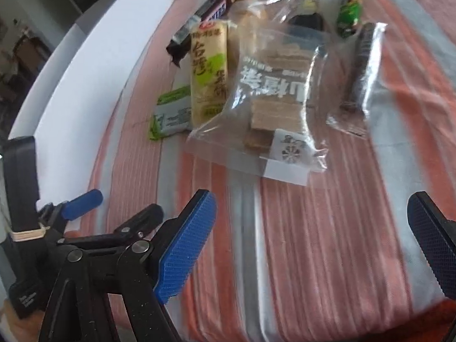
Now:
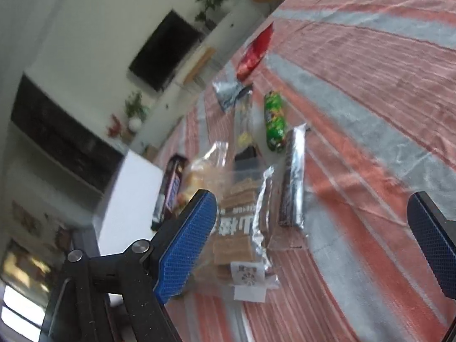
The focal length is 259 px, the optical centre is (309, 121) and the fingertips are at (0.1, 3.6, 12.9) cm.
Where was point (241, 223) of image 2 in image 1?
[293, 88]
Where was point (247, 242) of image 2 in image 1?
[298, 111]
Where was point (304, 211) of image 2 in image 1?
[373, 103]
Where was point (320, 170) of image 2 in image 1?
[399, 74]
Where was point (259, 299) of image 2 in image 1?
[298, 181]
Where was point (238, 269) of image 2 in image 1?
[283, 139]
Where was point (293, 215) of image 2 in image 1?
[362, 101]
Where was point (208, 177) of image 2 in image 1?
[261, 26]
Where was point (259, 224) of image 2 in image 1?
[310, 98]
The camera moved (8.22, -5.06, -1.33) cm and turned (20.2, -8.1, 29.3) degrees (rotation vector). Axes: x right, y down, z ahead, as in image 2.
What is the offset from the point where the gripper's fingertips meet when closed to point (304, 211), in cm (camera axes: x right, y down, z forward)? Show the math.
Same point in image 1: (373, 103)
Lens distortion: small
With the camera's turn undone = (373, 103) rotated by (-20.2, 8.1, -29.3) degrees = (419, 152)
Shift in x = 419 - 304 = 115 px
Pixels from centre = 419 - 309 = 110 px
Depth = (focal length × move right - pixels from centre × move ahead) / shift = (259 × 8.22 - 110 × (-1.33)) / 115 = (2128.98 - (-146.3)) / 115 = 2275.28 / 115 = 19.8 cm
Right of the camera ≈ -0.4 cm
Down from the camera ≈ 7.2 cm
From the fingertips = (right, down, depth) - fingertips = (-0.4, 7.2, 19.8) - (0.1, 3.6, 12.9) = (-0.5, 3.6, 6.9) cm
Between the fingers? no
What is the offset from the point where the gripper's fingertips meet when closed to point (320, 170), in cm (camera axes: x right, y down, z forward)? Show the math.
Same point in image 1: (399, 74)
Lens distortion: small
With the camera's turn undone = (399, 74) rotated by (-20.2, 8.1, -29.3) degrees = (424, 114)
Shift in x = 424 - 320 = 104 px
Pixels from centre = 424 - 309 = 115 px
Depth = (focal length × move right - pixels from centre × move ahead) / shift = (259 × 8.22 - 115 × (-1.33)) / 104 = (2128.98 - (-152.95)) / 104 = 2281.93 / 104 = 21.9 cm
Right of the camera = (x - centre x) × depth / focal length = (320 - 309) × 21.9 / 259 = 0.9 cm
Down from the camera = (y - centre y) × depth / focal length = (170 - 121) × 21.9 / 259 = 4.1 cm
From the fingertips = (right, down, depth) - fingertips = (0.9, 4.1, 21.9) - (0.1, 3.6, 12.9) = (0.8, 0.5, 9.0) cm
Between the fingers? no
